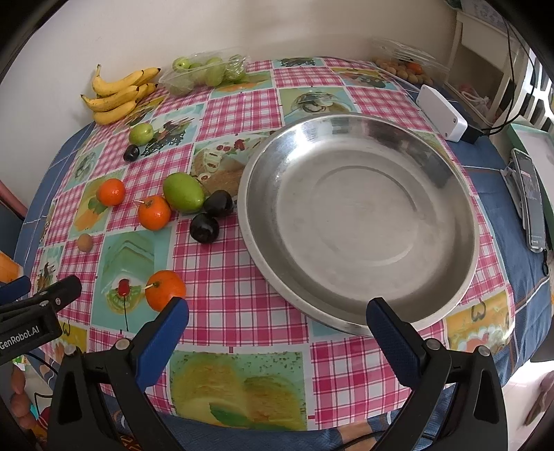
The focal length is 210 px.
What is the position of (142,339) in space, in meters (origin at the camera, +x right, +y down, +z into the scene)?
(-0.053, 0.040, 0.065)

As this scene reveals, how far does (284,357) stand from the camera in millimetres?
145

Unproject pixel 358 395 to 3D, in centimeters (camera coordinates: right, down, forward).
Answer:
(6.4, 12.1, 12.2)

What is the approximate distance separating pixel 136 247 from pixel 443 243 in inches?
12.97

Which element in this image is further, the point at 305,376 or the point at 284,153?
the point at 284,153

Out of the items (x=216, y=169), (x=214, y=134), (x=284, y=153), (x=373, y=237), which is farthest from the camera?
(x=214, y=134)

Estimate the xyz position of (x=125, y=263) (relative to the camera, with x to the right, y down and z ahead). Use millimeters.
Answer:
(-170, 29, 195)

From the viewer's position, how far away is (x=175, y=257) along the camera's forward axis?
0.193 meters

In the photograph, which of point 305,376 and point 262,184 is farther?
point 262,184

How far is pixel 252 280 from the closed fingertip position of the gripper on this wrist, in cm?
5.2

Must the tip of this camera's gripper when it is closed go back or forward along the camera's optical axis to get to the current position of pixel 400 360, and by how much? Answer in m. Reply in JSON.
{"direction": "back", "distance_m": 0.064}

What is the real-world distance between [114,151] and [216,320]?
0.383m

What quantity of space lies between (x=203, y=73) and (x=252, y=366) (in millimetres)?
464

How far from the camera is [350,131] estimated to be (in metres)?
0.221

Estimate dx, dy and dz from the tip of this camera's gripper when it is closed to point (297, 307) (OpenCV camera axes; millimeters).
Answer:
(13, 8, 2)

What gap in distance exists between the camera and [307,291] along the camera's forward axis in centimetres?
15.7

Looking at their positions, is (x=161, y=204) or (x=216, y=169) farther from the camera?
(x=216, y=169)

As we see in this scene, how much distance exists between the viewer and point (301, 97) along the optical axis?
0.943ft

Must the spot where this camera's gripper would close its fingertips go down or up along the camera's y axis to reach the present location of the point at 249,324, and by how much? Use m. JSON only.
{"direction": "down", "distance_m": 0.033}

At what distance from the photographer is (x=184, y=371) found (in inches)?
5.61

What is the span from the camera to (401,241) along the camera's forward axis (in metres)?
0.177

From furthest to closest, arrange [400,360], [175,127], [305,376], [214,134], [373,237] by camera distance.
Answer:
[175,127] > [214,134] > [373,237] > [305,376] > [400,360]

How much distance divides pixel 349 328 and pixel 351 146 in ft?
0.661

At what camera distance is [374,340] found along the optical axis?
142 mm

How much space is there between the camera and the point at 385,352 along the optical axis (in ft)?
0.256

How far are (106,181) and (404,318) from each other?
0.361m
